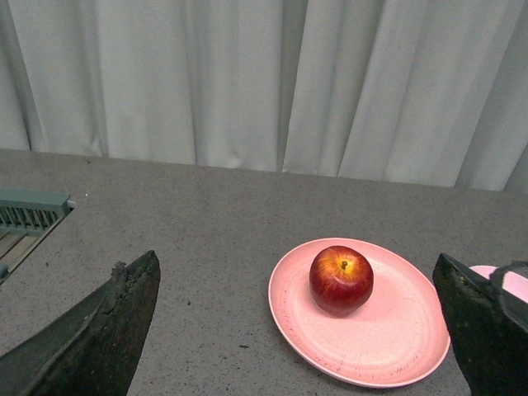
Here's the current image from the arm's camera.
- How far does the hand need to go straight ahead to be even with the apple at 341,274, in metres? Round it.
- 0.22 metres ahead.
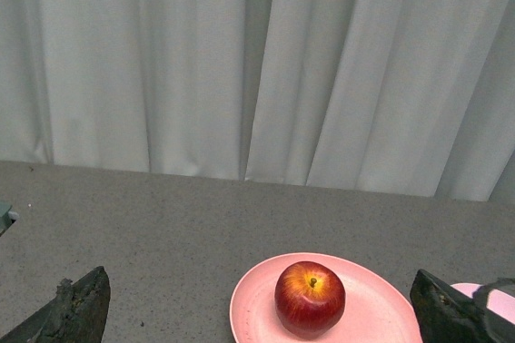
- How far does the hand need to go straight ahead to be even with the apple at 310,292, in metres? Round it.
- 0.22 metres ahead.
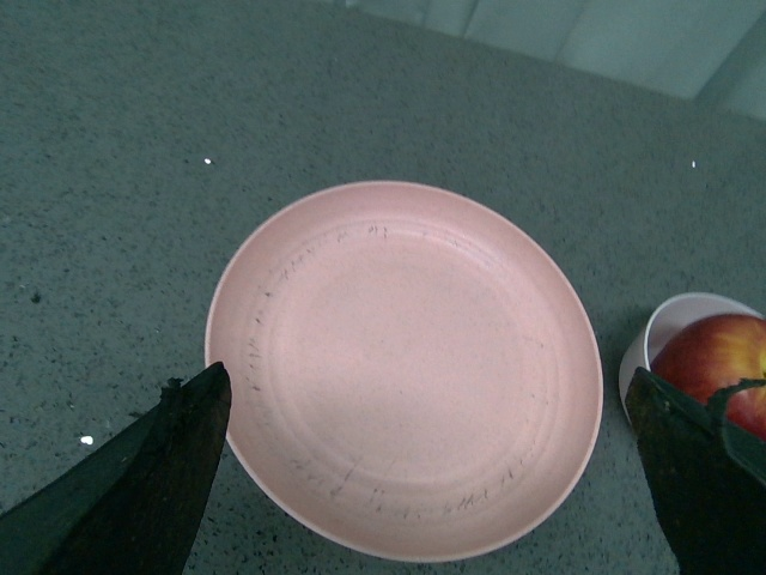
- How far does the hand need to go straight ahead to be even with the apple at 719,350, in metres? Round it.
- 0.13 metres ahead.
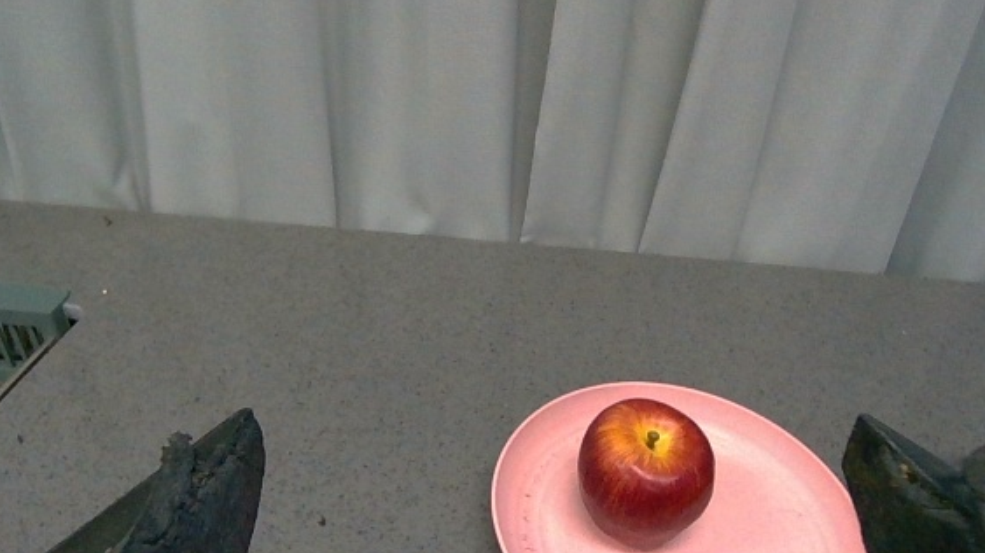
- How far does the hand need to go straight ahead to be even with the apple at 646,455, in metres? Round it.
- 0.22 metres ahead.
